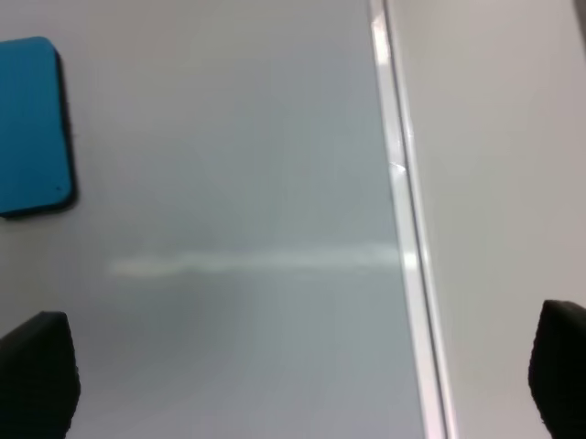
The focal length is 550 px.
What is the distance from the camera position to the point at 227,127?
350mm

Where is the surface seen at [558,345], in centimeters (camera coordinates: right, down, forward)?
(5.2, 2.4, 10.8)

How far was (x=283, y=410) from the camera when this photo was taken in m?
0.294

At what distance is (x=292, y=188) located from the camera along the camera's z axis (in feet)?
1.101

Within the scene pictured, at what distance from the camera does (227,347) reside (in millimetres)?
304

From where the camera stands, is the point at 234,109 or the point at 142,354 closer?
the point at 142,354

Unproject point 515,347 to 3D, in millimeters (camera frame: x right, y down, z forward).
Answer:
(122, 68, 304)

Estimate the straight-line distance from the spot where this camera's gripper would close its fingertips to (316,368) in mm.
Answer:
188

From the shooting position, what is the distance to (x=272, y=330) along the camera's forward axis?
30.7cm

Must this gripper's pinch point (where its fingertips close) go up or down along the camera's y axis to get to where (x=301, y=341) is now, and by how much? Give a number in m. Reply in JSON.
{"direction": "down", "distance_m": 0.035}

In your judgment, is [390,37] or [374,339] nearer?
[374,339]

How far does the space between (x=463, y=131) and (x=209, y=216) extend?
0.168 meters

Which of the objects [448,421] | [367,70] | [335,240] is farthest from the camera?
[367,70]

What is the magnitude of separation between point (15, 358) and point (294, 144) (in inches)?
10.37

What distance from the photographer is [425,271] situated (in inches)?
12.55

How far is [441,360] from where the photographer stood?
0.992 feet

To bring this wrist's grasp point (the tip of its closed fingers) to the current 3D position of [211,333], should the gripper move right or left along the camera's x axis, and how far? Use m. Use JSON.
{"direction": "left", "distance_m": 0.049}

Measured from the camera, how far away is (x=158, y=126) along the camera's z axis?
0.350 metres

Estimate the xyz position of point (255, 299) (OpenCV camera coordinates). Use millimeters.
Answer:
(-20, 44, 313)

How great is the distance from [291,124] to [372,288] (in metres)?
0.116

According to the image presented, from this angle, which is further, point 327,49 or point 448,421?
point 327,49

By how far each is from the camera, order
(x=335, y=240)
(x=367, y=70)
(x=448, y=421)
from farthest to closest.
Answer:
(x=367, y=70) → (x=335, y=240) → (x=448, y=421)

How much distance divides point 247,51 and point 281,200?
0.110 metres

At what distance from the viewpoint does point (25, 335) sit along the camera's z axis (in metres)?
0.105

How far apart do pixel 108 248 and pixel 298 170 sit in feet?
0.400

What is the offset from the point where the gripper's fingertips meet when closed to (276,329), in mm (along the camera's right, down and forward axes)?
(-13, 29, 188)
